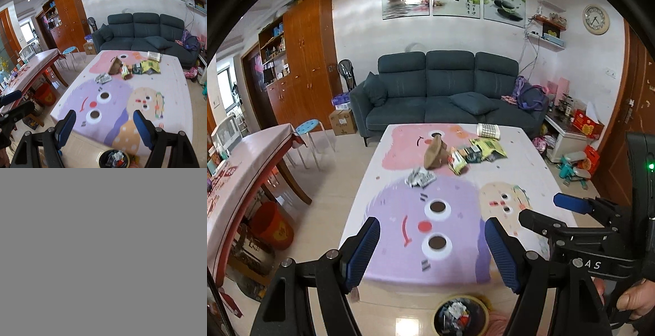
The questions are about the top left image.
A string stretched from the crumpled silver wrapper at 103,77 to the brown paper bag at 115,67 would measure 9 centimetres.
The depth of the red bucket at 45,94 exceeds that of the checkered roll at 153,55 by 70 centimetres.
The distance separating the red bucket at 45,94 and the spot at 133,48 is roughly 160 centimetres.
